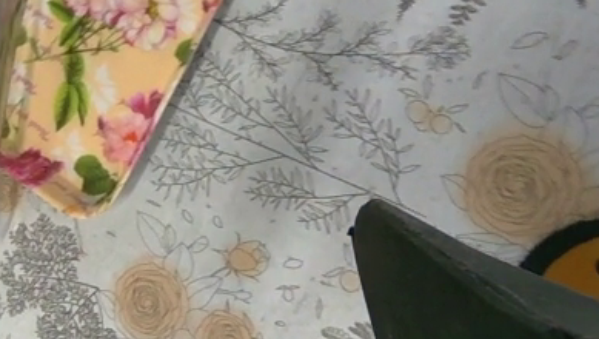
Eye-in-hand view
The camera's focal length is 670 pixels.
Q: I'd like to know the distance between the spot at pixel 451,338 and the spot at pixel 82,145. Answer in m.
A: Around 0.26 m, point to point.
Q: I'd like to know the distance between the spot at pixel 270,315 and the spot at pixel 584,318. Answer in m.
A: Around 0.23 m, point to point.
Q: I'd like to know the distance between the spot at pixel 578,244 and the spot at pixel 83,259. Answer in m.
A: Around 0.22 m, point to point.
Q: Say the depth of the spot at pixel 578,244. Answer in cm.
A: Depth: 28 cm.
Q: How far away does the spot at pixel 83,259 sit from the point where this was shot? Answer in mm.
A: It's roughly 330 mm from the lens.
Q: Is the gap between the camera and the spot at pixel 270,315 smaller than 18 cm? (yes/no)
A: No.
